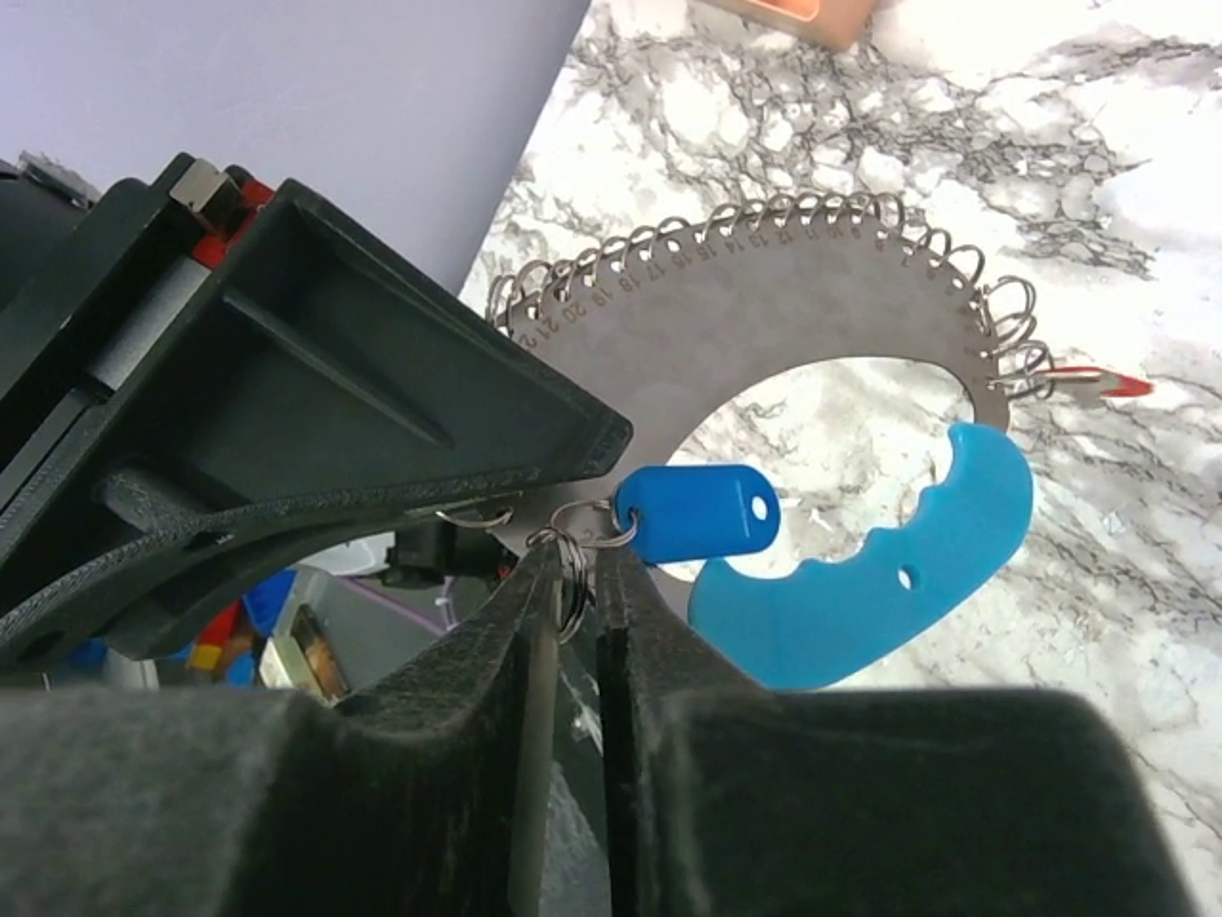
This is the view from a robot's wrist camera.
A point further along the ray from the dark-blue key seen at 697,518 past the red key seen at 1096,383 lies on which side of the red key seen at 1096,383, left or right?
Right.
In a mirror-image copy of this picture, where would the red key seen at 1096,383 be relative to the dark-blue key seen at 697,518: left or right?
Left.
